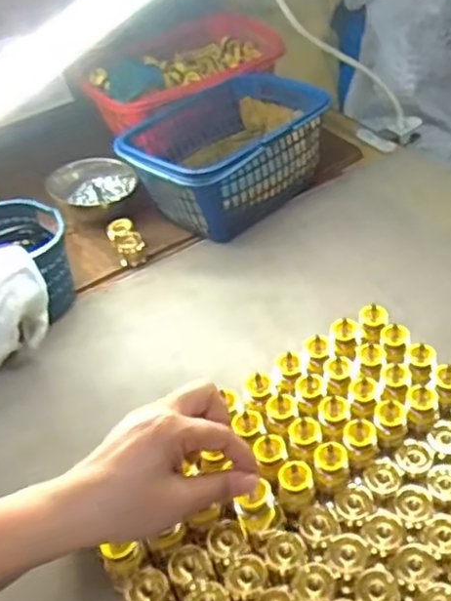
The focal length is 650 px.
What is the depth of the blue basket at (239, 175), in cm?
83.4
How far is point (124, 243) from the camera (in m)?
0.770
